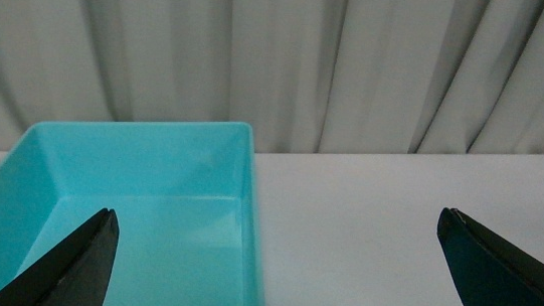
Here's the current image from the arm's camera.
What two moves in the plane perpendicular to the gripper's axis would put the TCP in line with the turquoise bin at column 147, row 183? Left by 115mm; down by 230mm
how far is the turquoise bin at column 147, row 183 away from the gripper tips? Approx. 401mm
